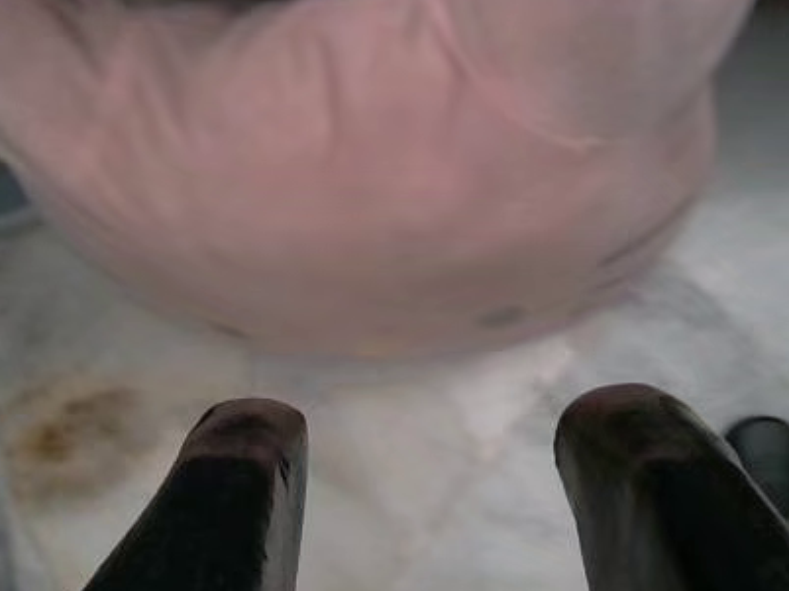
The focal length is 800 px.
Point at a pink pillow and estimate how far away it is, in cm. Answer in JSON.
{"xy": [338, 126], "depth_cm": 35.5}
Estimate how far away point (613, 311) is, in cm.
62.0
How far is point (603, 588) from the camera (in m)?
0.089
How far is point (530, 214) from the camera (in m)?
0.392
